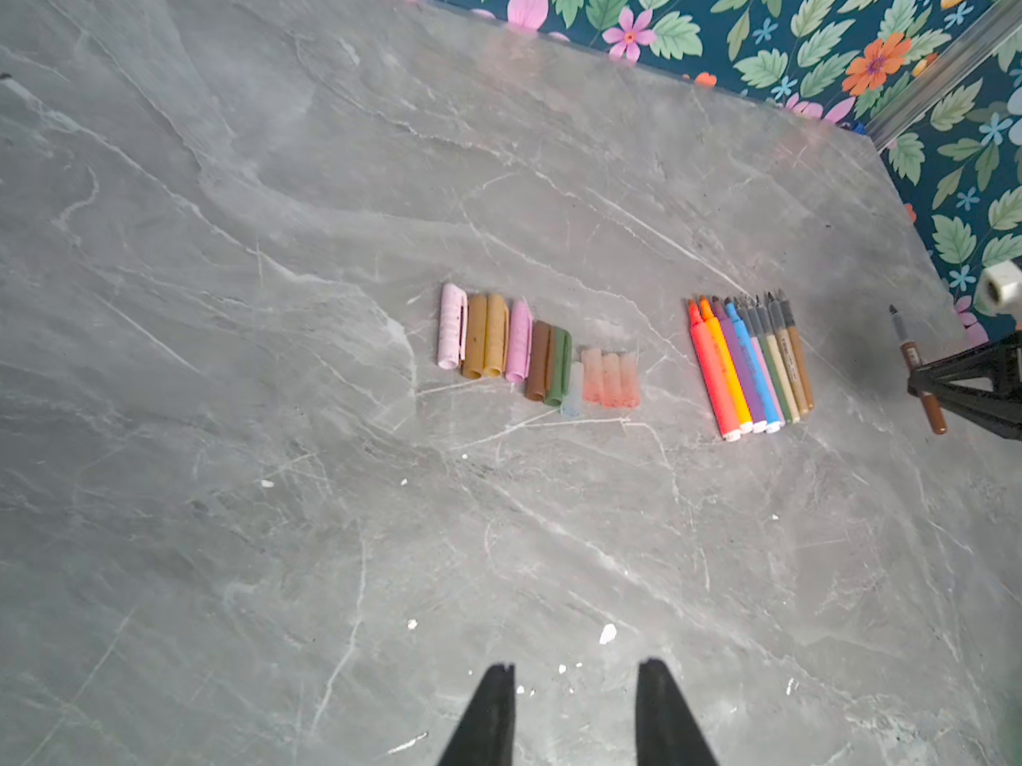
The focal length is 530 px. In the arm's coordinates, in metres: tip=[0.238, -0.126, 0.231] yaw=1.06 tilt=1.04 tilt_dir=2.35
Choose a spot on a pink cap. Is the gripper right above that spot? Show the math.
Pink cap: pixel (518, 355)
Spot straight below the gripper: (386, 711)
Gap right in the image: about 0.051 m
Gap up in the image: about 0.201 m
Image right, in the arm's axes = (cos(yaw), sin(yaw)) = (cos(1.06), sin(1.06)) = (0.489, 0.872)
Image up, in the arm's axes = (-sin(yaw), cos(yaw)) = (-0.872, 0.489)
Move = gap right * image right + gap up * image up = 0.051 * (0.489, 0.872) + 0.201 * (-0.872, 0.489) = (-0.150, 0.143) m
New position = tip + move = (0.238, -0.126) + (-0.150, 0.143) = (0.088, 0.017) m
Distance to move = sqrt((-0.150)^2 + 0.143^2) = 0.207 m
Lined up (within 0.02 m)? 0.207 >= 0.02, so no
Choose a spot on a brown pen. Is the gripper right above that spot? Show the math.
Brown pen: pixel (925, 398)
Spot straight below the gripper: (386, 711)
Gap right in the image: about 0.374 m
Gap up in the image: about 0.203 m
Image right, in the arm's axes = (cos(yaw), sin(yaw)) = (cos(1.06), sin(1.06)) = (0.489, 0.872)
Image up, in the arm's axes = (-sin(yaw), cos(yaw)) = (-0.872, 0.489)
Move = gap right * image right + gap up * image up = 0.374 * (0.489, 0.872) + 0.203 * (-0.872, 0.489) = (0.006, 0.425) m
New position = tip + move = (0.238, -0.126) + (0.006, 0.425) = (0.244, 0.299) m
Distance to move = sqrt(0.006^2 + 0.425^2) = 0.425 m
Lined up (within 0.02 m)? 0.425 >= 0.02, so no
